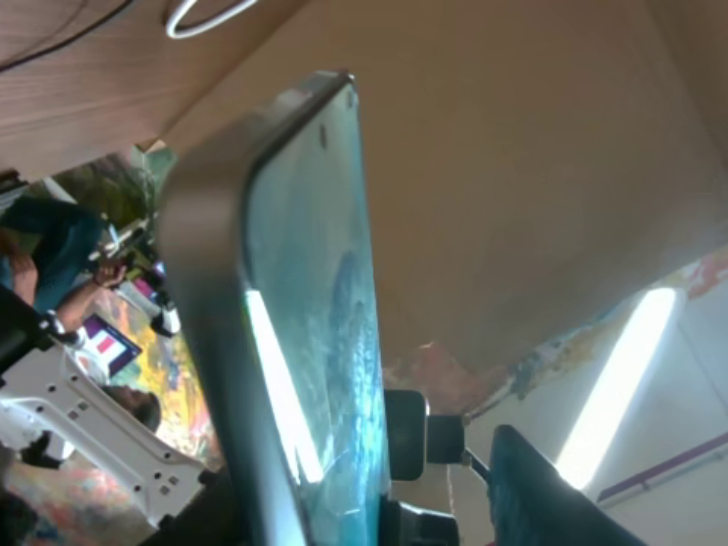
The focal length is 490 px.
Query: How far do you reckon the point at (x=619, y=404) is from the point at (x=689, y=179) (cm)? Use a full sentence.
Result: A string stretched from the point at (x=619, y=404) to the point at (x=689, y=179) would measure 152.3cm.
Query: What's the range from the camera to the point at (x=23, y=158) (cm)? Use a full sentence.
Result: The point at (x=23, y=158) has a depth from the camera of 54.0cm.
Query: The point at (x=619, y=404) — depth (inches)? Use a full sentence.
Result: The z-distance from the camera to the point at (x=619, y=404) is 80.0in.
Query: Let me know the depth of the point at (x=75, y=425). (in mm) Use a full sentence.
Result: The camera sees the point at (x=75, y=425) at a depth of 447mm.
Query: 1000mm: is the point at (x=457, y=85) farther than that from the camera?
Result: no
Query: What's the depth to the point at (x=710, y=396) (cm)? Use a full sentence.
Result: From where the picture was taken, the point at (x=710, y=396) is about 213.7cm away.
